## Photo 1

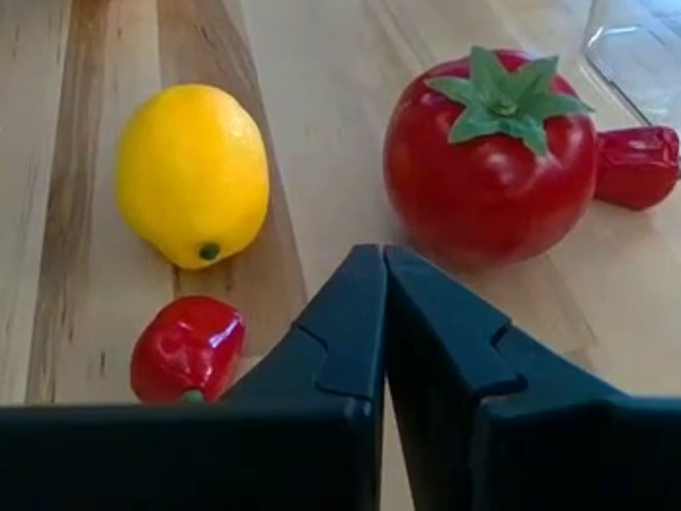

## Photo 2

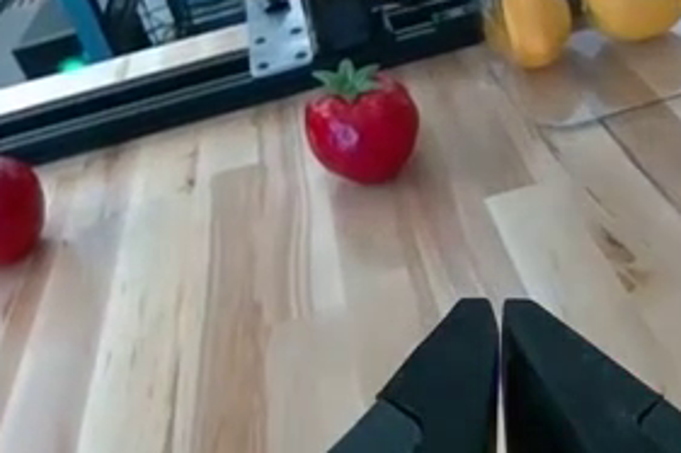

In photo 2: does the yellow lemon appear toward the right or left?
Right.

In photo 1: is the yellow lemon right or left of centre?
Left.

